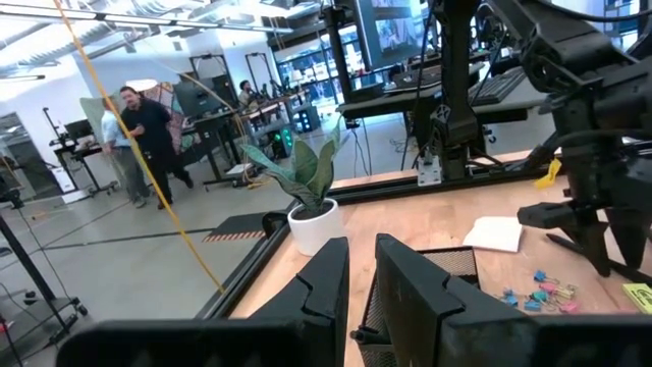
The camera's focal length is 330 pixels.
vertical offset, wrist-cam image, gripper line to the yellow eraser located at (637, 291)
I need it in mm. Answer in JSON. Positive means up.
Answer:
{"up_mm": -167}
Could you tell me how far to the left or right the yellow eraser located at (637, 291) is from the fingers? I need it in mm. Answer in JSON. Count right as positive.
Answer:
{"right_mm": 317}
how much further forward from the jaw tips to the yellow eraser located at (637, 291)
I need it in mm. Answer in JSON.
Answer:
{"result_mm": 194}
